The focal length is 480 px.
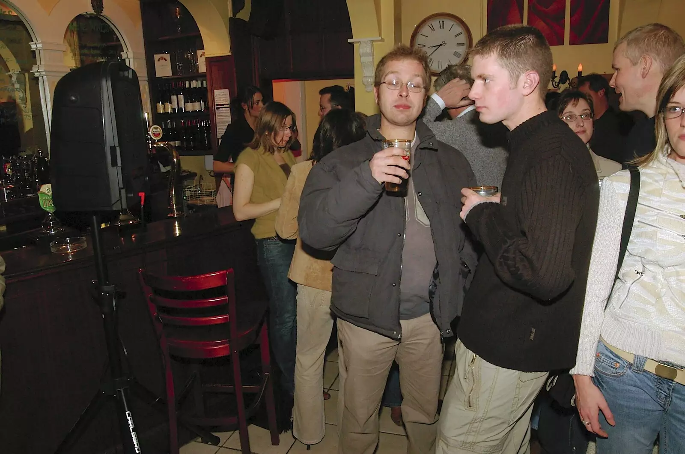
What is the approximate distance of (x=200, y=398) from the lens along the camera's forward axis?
2.60 m

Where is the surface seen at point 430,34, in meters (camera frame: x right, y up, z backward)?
(1.01, 2.22, -5.51)

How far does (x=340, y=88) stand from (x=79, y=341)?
223 centimetres

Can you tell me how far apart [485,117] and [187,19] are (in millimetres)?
6369

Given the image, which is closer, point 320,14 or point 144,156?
point 144,156

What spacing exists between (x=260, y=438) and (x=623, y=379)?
1922 millimetres

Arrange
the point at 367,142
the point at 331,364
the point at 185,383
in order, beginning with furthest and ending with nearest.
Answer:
the point at 331,364
the point at 185,383
the point at 367,142

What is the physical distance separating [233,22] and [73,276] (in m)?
4.54

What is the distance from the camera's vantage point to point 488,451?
4.75ft

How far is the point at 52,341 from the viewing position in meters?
2.13

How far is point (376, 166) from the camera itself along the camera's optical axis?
1.43 metres

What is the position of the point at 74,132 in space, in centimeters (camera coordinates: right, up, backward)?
(-105, 37, -188)

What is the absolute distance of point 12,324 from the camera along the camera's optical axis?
2.02m

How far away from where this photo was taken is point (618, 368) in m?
1.30

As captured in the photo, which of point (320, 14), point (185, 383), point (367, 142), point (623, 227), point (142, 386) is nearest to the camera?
point (623, 227)

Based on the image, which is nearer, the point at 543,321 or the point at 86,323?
the point at 543,321

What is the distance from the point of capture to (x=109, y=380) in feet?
6.80

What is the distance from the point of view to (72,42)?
7.14 meters

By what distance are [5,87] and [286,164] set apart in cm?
619

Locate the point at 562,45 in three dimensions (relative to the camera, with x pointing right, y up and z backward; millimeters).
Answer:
(2401, 1981, -5227)

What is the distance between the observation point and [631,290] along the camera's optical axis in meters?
1.29

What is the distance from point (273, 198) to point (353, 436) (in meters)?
1.34
